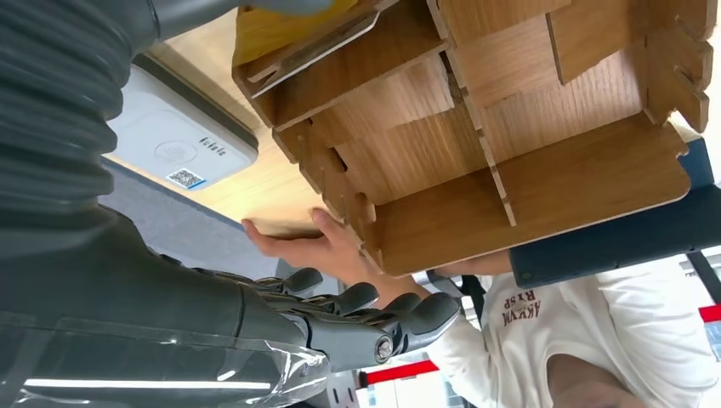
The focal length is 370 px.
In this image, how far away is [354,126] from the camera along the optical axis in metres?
0.242

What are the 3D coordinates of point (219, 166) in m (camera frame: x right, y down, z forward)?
(-0.119, -0.036, 0.311)

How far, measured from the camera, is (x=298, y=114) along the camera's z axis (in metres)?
0.198

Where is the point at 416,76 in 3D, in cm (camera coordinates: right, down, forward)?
(3.1, -7.4, 20.2)

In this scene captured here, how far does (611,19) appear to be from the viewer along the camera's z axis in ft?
0.604

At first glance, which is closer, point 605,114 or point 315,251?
point 605,114

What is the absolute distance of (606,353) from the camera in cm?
63.7

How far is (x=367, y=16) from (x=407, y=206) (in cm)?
15.4

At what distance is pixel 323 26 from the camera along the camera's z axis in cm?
17.3

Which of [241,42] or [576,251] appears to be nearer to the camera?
[241,42]

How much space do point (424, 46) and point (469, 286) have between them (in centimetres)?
108.2

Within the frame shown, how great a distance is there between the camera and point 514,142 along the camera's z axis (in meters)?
0.251

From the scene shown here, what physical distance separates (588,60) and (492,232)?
0.114 m

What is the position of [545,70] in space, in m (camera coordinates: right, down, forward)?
(0.104, -0.078, 0.204)

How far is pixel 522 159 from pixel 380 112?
4.30 inches

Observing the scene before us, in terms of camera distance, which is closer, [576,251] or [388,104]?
[388,104]

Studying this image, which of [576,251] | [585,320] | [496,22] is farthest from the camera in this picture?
[585,320]

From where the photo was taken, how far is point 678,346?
537mm

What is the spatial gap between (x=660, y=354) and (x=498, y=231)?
1.699 feet

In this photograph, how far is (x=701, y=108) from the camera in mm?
176

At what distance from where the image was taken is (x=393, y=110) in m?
0.223

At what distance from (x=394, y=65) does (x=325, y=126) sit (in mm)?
83

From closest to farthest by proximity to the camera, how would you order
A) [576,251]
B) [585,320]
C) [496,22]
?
[496,22], [576,251], [585,320]
